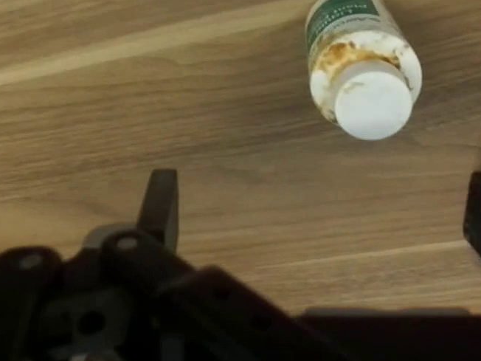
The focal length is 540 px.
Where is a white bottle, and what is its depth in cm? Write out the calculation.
Position in the image: (365, 73)
Endpoints: (311, 94), (403, 36)
Size in pixels = √((403 − 311)² + (94 − 36)²) = 109 px
Physical size ≈ 3.9 cm
Depth = focal length × physical size ÷ size in pixels = 540 × 3.9 ÷ 109 = 19.3 cm
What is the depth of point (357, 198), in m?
0.315
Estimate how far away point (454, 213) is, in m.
0.313
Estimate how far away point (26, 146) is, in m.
0.322
